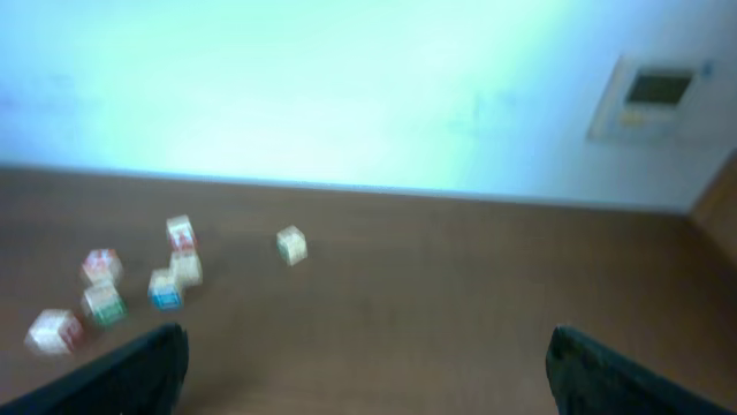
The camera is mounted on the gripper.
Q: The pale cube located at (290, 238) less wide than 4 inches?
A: Yes
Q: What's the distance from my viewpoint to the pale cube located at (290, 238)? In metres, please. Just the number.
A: 0.544
